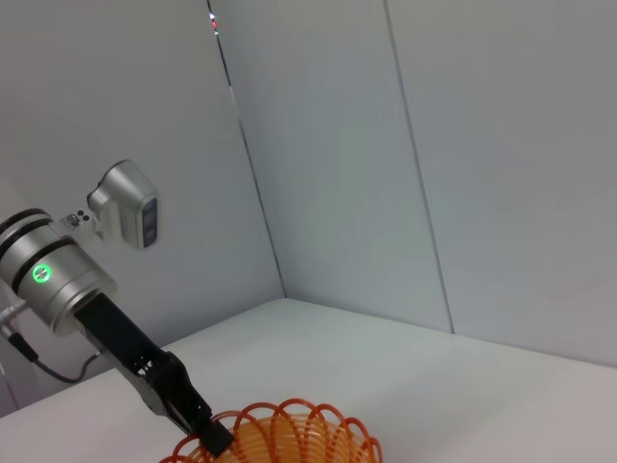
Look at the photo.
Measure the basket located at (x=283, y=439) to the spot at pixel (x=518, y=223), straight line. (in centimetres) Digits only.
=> 29.1
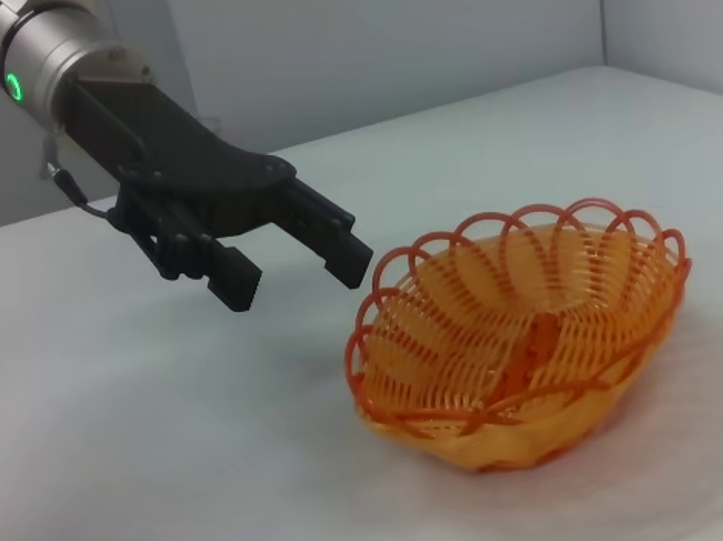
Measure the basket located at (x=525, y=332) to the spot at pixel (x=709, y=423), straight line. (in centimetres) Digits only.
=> 10.2
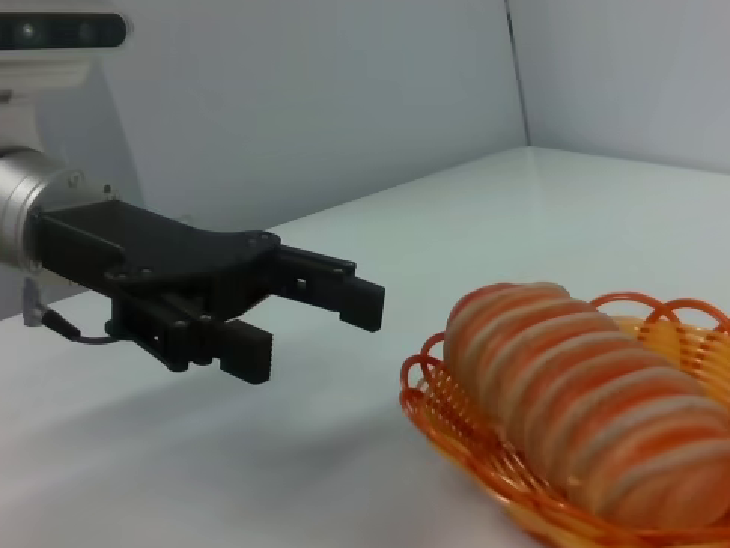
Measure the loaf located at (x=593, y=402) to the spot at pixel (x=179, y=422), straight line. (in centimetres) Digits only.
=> 28.0
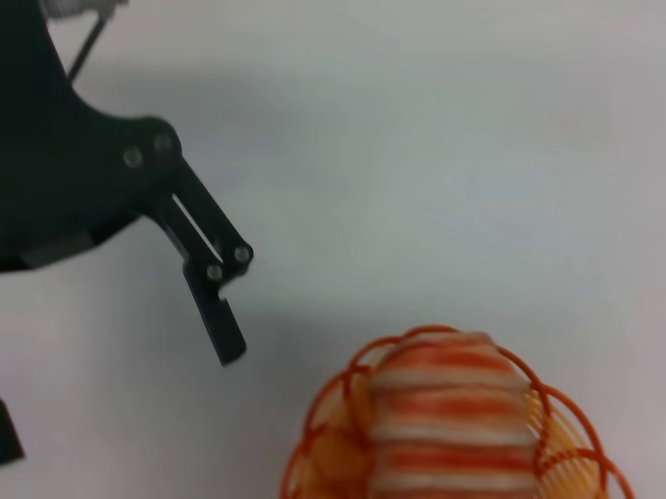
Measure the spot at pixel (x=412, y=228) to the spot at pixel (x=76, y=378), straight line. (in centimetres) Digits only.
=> 19.3
